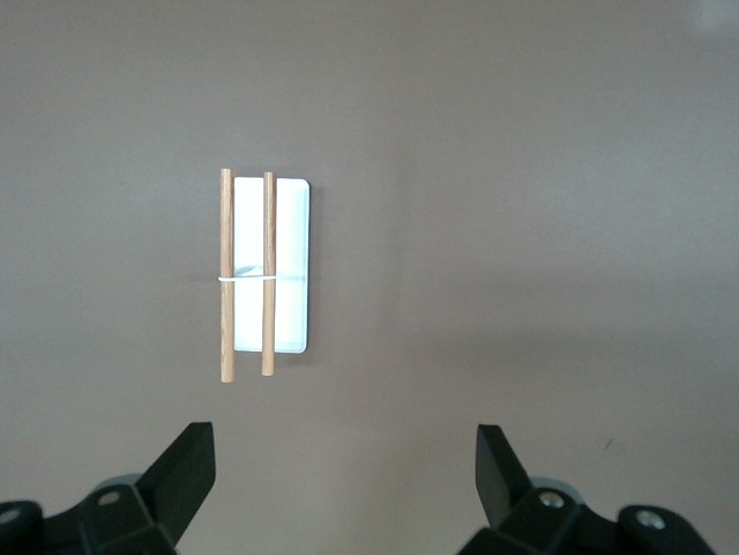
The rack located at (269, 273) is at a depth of 52.8cm.
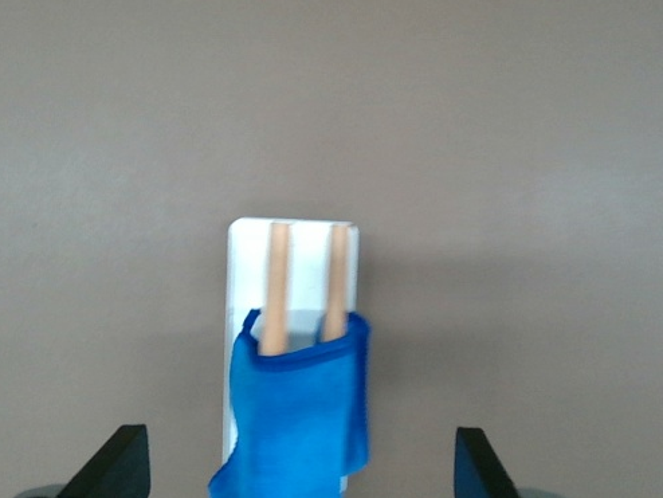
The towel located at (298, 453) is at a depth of 32.6cm.
